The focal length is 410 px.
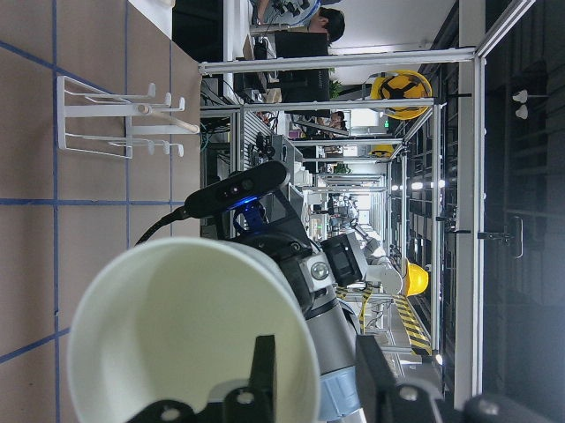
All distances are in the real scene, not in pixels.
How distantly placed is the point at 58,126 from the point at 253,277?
0.688 meters

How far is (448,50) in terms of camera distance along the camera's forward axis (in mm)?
1315

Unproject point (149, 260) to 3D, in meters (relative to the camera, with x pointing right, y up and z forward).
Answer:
(-0.058, -0.020, 0.176)

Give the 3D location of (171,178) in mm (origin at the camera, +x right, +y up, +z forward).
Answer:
(-332, 102, 1199)

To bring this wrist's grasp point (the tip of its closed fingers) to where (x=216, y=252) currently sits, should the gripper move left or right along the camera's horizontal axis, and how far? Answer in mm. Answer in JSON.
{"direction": "left", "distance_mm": 44}

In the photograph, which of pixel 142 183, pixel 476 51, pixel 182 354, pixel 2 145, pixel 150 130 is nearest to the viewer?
pixel 182 354

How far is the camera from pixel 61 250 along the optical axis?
74.8 cm

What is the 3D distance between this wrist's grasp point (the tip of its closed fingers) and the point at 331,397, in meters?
0.157

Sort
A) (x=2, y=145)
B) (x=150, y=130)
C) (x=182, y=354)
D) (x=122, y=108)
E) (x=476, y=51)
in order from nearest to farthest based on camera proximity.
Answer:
(x=182, y=354) < (x=2, y=145) < (x=122, y=108) < (x=150, y=130) < (x=476, y=51)

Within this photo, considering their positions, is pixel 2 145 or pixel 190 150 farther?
pixel 190 150

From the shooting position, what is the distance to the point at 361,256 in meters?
0.237

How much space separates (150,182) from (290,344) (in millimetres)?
972

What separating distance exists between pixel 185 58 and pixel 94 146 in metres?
0.578

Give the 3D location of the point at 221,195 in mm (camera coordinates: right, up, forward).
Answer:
(-50, 14, 318)

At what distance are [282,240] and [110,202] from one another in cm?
73.1

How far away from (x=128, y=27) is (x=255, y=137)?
135.6 cm

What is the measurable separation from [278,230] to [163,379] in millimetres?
137

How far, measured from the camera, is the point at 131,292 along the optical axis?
0.181 meters

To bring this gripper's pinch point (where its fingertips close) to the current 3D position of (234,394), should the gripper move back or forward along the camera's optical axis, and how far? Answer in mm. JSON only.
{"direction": "back", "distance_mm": 47}

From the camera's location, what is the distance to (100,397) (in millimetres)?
167

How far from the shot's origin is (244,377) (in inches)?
7.78

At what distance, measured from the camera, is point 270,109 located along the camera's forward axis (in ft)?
6.853

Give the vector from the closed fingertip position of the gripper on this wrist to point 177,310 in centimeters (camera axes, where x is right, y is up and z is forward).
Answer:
(-6.5, 1.0, 4.0)

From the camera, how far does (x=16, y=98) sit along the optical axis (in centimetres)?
64.1

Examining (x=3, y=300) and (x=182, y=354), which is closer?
(x=182, y=354)

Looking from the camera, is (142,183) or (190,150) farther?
(190,150)

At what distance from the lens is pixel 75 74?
2.559 feet
